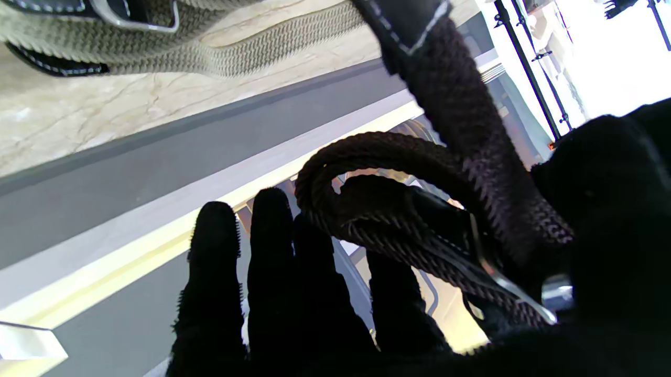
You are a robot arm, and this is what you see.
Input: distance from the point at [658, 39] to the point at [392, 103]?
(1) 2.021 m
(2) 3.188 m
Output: (2)
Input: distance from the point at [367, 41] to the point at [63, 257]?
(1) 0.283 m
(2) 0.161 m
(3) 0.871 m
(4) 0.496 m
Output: (4)
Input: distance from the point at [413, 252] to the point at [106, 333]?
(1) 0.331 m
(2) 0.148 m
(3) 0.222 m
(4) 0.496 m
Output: (1)
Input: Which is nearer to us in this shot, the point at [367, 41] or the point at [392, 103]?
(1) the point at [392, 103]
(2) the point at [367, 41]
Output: (2)
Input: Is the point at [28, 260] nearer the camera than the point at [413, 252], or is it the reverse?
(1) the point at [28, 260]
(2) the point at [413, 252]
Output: (2)
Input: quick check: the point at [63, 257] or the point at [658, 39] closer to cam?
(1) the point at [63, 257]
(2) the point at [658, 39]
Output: (1)
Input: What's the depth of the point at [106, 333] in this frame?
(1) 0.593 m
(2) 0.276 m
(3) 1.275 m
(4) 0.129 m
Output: (2)
